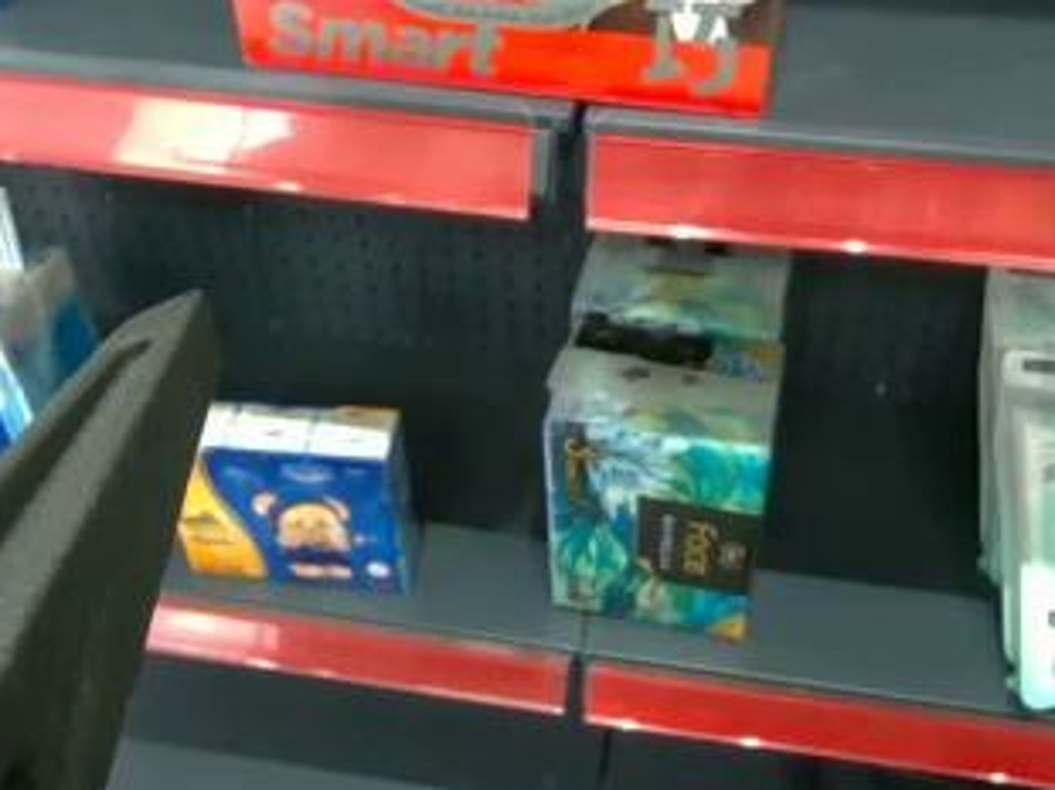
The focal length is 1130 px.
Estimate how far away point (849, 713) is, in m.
0.711
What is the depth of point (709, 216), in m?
0.472
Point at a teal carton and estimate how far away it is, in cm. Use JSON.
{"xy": [678, 308], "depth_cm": 70.4}
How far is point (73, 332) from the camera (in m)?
0.761
